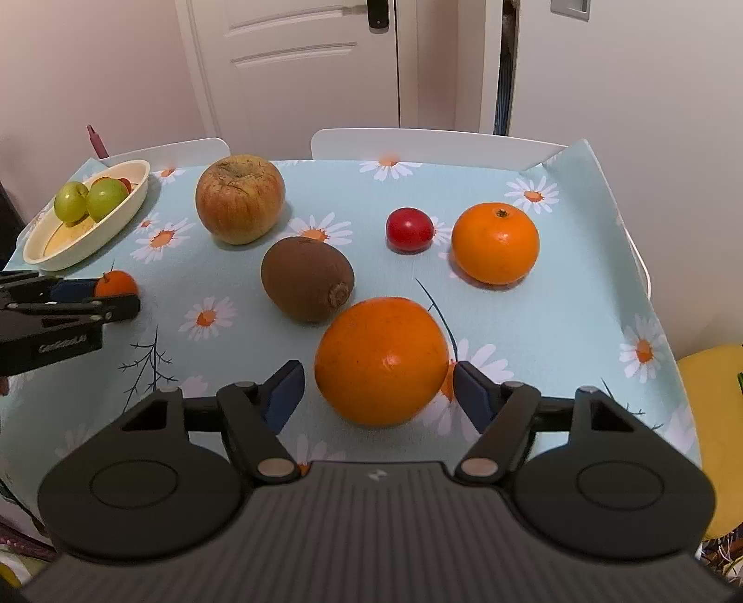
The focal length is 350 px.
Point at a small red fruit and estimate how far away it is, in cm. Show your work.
Pixel: (409, 229)
Edge pixels: (385, 230), (435, 230)
Size in pixels = 435 - 385 = 50 px
Real size ≈ 3.4 cm
Distance from the camera = focal length * real size / size in pixels = 350 * 3.4 / 50 = 23.8 cm
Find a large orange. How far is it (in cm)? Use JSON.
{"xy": [381, 362], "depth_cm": 11.6}
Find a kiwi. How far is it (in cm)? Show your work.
Pixel: (306, 285)
Edge pixels: (279, 309), (332, 246)
Size in pixels = sqrt((332 - 279)^2 + (309 - 246)^2) = 82 px
Real size ≈ 4.8 cm
Distance from the camera = focal length * real size / size in pixels = 350 * 4.8 / 82 = 20.5 cm
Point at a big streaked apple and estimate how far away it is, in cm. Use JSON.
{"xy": [239, 199], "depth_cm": 22.3}
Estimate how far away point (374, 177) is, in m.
0.32
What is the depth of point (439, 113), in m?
1.08
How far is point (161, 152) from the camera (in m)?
0.37
